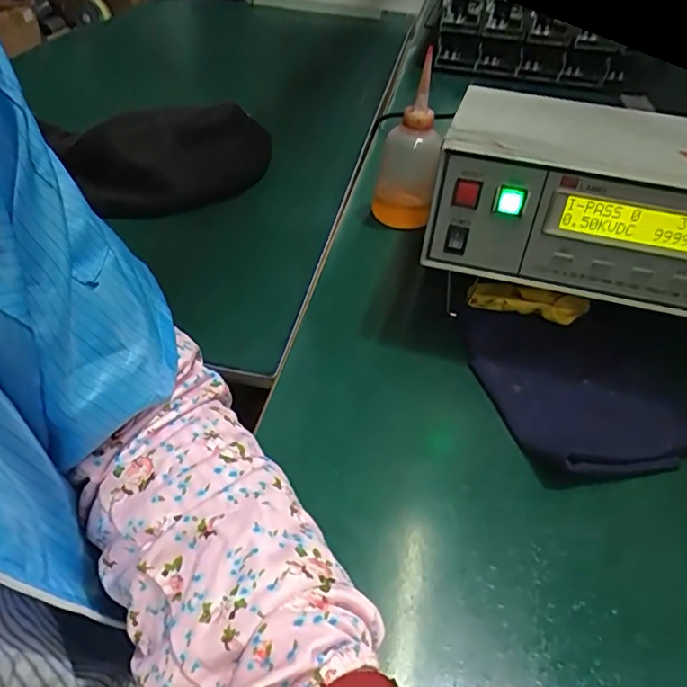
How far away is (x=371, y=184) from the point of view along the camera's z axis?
2.077 ft

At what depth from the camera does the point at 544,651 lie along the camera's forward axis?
0.949ft

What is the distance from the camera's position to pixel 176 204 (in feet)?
2.002

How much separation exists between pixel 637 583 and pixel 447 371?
190 millimetres

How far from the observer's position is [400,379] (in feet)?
1.453

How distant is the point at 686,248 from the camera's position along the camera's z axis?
382 mm

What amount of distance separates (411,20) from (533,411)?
4.127ft

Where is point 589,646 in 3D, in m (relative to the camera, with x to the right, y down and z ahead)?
(0.126, 0.156, 0.291)

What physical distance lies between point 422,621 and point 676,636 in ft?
0.440

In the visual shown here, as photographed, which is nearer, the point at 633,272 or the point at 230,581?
the point at 230,581

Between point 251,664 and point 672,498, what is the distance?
0.286 metres

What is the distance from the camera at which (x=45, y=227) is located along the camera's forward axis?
0.771 ft

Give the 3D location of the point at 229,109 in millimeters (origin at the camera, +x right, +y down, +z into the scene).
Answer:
(-141, -290, 704)

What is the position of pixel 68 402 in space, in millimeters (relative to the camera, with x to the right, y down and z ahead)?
(-124, 27, 256)

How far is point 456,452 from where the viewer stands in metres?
0.391

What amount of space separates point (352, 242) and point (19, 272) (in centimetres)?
44.8

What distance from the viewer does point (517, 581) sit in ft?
1.042

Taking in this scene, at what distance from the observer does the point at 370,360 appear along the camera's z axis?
1.494 feet

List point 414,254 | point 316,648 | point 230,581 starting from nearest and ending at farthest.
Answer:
point 316,648
point 230,581
point 414,254

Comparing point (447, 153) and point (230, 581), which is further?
point (447, 153)

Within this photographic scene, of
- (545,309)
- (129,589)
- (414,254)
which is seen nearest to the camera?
(129,589)

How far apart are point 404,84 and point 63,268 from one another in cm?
110.3

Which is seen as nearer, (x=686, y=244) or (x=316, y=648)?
(x=316, y=648)
